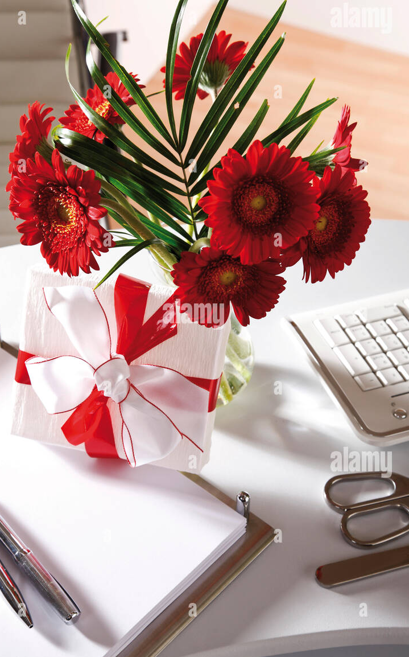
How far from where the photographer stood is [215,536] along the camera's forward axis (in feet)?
1.99

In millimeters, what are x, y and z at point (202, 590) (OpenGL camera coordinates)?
(-1, -217, -580)

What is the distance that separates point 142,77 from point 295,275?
2188 millimetres

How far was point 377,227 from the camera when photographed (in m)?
1.04

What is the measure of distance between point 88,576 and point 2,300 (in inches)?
16.6

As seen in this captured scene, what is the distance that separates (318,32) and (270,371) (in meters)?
3.00

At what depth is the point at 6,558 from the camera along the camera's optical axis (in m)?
0.58

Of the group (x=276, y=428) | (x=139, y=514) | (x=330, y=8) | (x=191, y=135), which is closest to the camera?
(x=139, y=514)

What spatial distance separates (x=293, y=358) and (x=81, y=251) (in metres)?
0.36

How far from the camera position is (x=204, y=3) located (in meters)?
3.28

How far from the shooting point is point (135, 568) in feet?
1.90

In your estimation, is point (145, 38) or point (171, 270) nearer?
point (171, 270)

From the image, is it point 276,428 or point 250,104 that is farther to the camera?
point 250,104

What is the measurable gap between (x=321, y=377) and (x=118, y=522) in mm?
273

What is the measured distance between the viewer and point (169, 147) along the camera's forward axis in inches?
97.2

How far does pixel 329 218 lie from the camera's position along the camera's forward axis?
54 centimetres

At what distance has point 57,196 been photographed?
20.8 inches

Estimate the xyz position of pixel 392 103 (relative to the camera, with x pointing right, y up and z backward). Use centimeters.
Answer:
(78, 93, -297)

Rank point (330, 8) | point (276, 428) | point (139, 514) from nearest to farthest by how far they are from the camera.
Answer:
point (139, 514)
point (276, 428)
point (330, 8)

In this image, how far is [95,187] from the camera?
1.71 ft

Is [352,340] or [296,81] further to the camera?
[296,81]

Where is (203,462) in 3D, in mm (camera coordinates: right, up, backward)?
(-1, -124, -650)

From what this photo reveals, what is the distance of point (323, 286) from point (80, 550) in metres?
0.49
